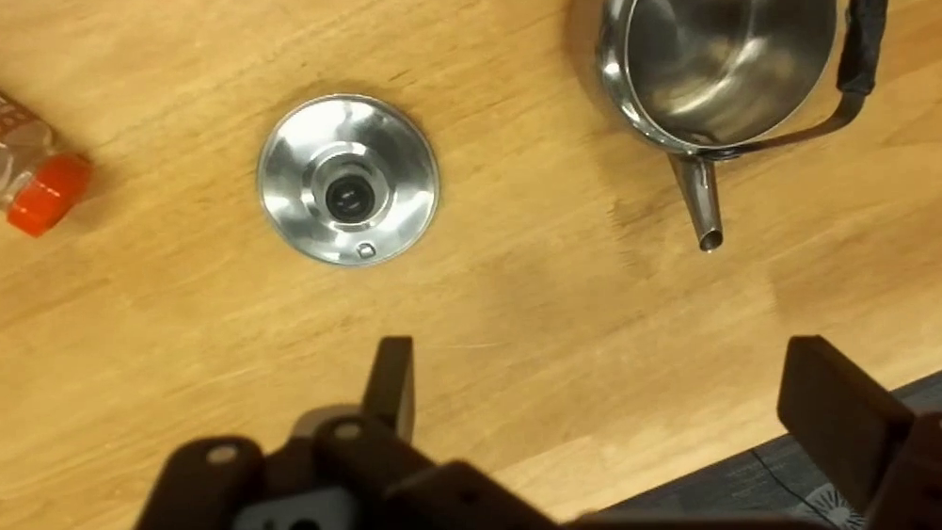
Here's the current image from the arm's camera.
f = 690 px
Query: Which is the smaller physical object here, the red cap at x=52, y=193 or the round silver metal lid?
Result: the red cap
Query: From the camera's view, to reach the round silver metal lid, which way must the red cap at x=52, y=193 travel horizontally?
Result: right
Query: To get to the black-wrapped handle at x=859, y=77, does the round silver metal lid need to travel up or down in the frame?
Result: up
